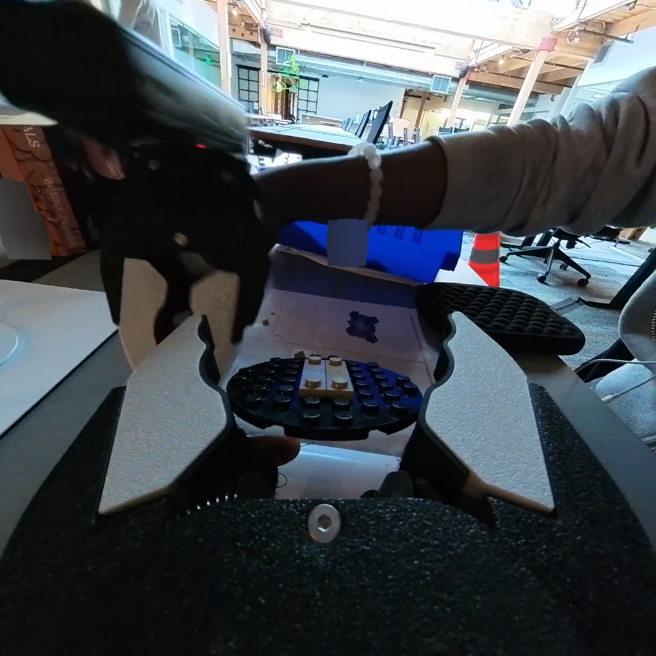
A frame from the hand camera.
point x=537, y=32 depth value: 442.3 centimetres
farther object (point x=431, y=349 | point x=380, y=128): Point x=380, y=128
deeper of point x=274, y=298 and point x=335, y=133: Point x=335, y=133
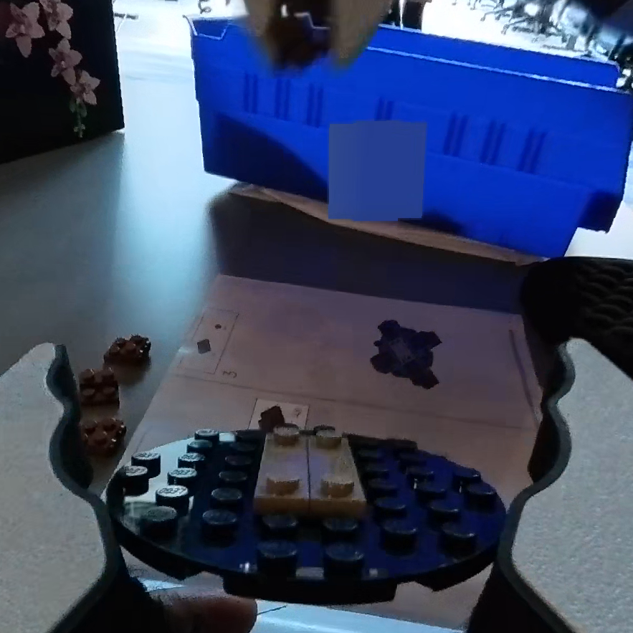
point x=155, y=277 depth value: 33.4 centimetres
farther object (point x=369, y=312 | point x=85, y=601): Point x=369, y=312
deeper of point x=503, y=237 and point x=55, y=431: Point x=503, y=237
